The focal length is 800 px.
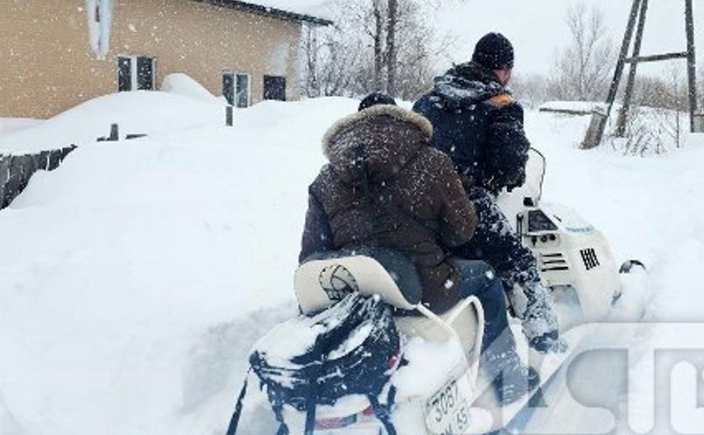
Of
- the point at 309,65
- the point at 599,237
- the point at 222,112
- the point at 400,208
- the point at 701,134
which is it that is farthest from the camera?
the point at 309,65

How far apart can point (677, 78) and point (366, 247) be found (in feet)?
41.2

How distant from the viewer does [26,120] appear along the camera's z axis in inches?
559

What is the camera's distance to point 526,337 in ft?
12.4

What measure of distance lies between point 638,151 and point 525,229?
782 cm

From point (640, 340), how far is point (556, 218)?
790 millimetres

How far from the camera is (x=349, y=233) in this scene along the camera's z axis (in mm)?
2810

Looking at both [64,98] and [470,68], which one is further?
[64,98]

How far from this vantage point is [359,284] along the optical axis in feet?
8.48

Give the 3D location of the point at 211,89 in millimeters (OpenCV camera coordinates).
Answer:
(-3173, -2907, 18414)

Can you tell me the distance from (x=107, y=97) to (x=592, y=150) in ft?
28.4

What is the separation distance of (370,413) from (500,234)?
1.42 metres

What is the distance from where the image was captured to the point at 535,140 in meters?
12.2

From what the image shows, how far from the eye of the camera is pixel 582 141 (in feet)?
41.8

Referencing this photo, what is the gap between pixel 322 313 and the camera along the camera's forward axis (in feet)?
8.20

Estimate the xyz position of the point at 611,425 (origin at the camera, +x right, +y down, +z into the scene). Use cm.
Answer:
(112, 90, 341)

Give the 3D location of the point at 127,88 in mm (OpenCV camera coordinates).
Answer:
(-4537, -2627, 16536)

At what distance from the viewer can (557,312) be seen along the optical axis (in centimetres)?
414

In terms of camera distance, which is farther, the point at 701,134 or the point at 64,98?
the point at 64,98

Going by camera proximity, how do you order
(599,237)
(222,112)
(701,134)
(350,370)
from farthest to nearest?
(222,112), (701,134), (599,237), (350,370)

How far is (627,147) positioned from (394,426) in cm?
993

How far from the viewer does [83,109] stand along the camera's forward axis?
1429cm

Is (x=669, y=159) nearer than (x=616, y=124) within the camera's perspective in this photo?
Yes
